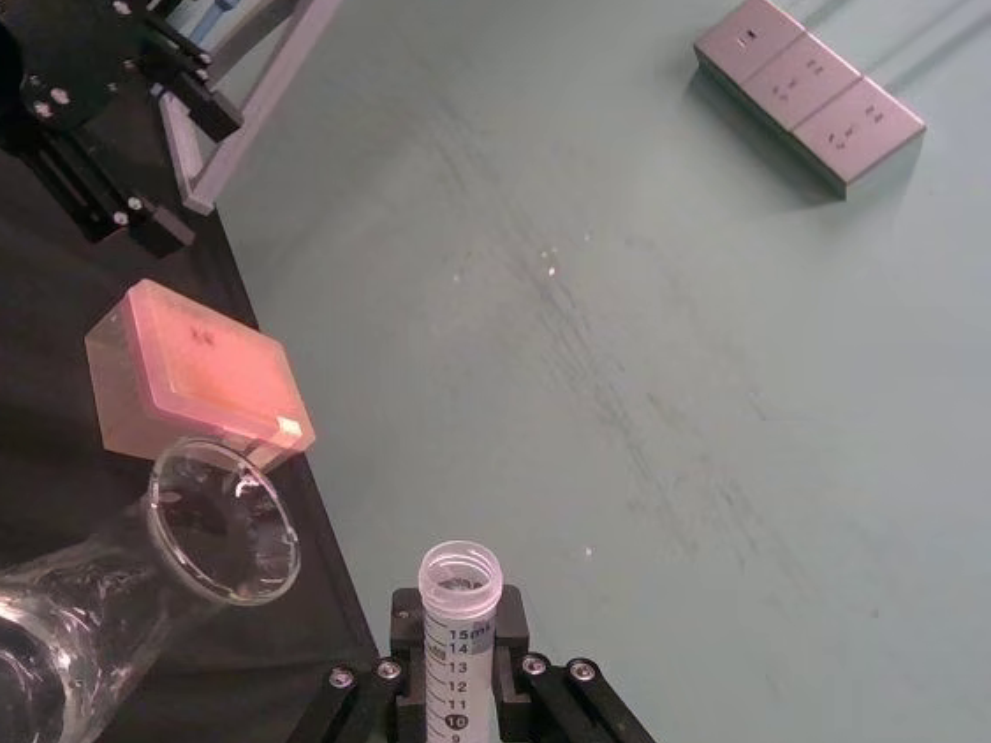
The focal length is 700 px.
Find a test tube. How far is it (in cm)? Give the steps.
Pixel: (460, 632)
Opposite edges: (425, 645), (493, 645)
Size in pixels = 493 - 425 = 68 px
Real size: about 1.4 cm
Distance = focal length * real size / size in pixels = 700 * 1.4 / 68 = 14.4 cm
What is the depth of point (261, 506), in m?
0.187
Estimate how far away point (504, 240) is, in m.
0.889
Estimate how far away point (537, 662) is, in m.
0.139
